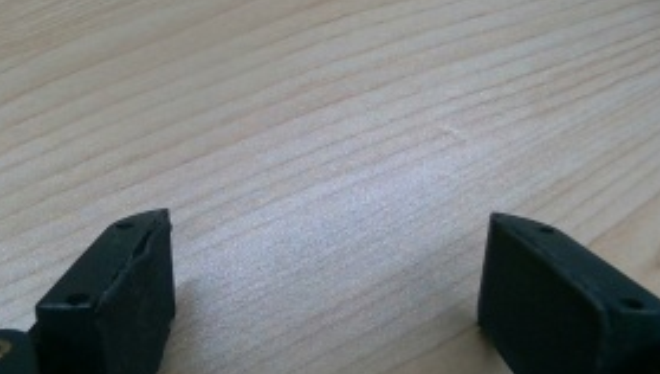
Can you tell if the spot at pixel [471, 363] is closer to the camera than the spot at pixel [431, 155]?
yes
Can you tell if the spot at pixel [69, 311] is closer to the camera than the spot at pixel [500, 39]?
yes
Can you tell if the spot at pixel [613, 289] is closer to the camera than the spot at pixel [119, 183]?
yes
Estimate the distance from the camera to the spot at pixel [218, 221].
11.5 cm
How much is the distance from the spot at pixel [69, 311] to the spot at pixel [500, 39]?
14.2 cm
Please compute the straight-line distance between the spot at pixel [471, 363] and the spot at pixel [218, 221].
6.1 cm
